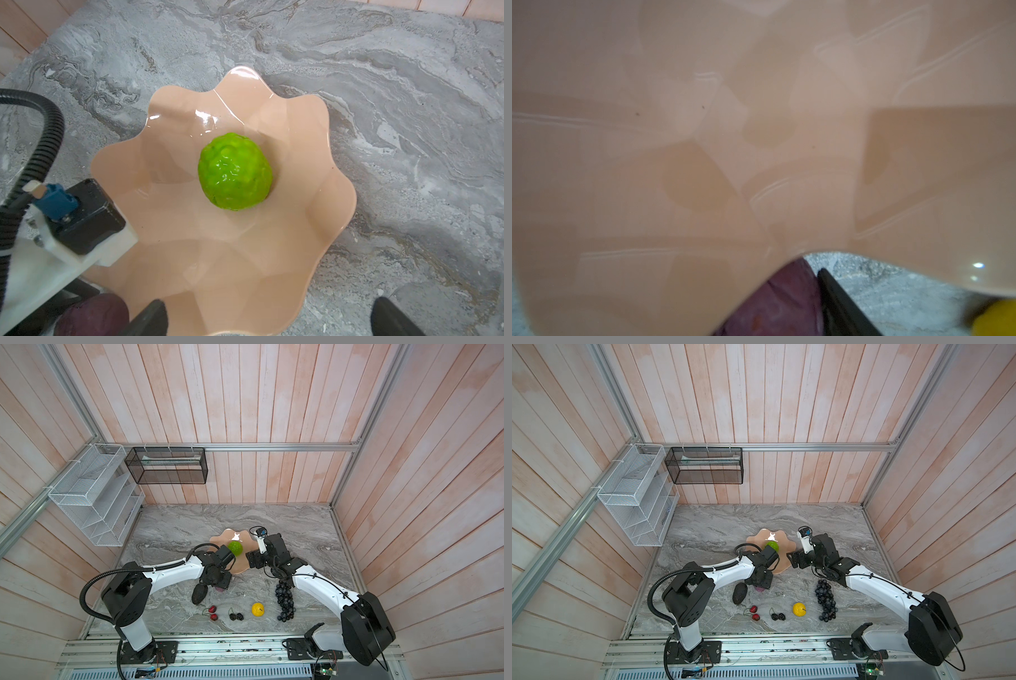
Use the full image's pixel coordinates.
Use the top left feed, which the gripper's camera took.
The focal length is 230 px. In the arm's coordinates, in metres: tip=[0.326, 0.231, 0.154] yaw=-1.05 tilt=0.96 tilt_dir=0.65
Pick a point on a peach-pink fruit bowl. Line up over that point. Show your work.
Peach-pink fruit bowl: at (237, 281)
Spot straight below the gripper: (282, 309)
Gap right in the image ~ -0.043 m
Gap up in the image ~ 0.021 m
Image right, in the arm's axes = (cos(yaw), sin(yaw)) = (cos(-1.05), sin(-1.05)) = (0.498, -0.867)
Image up, in the arm's axes = (-sin(yaw), cos(yaw)) = (0.867, 0.498)
Move = gap right * image right + gap up * image up = -0.043 * (0.498, -0.867) + 0.021 * (0.867, 0.498) = (-0.003, 0.048) m
New position = tip + move = (0.326, 0.231) + (-0.003, 0.048) = (0.323, 0.279) m
Length of the move = sqrt((-0.003)**2 + 0.048**2) = 0.048 m
Lined up already (within 0.02 m)? 0.048 >= 0.02, so no
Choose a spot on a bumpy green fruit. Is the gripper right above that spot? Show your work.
Bumpy green fruit: at (236, 170)
Spot straight below the gripper: (282, 309)
Gap right in the image ~ -0.038 m
Gap up in the image ~ 0.105 m
Image right, in the arm's axes = (cos(yaw), sin(yaw)) = (cos(-1.05), sin(-1.05)) = (0.498, -0.867)
Image up, in the arm's axes = (-sin(yaw), cos(yaw)) = (0.867, 0.498)
Move = gap right * image right + gap up * image up = -0.038 * (0.498, -0.867) + 0.105 * (0.867, 0.498) = (0.072, 0.085) m
New position = tip + move = (0.326, 0.231) + (0.072, 0.085) = (0.398, 0.316) m
Length of the move = sqrt(0.072**2 + 0.085**2) = 0.111 m
Lined up (within 0.02 m)? 0.111 >= 0.02, so no
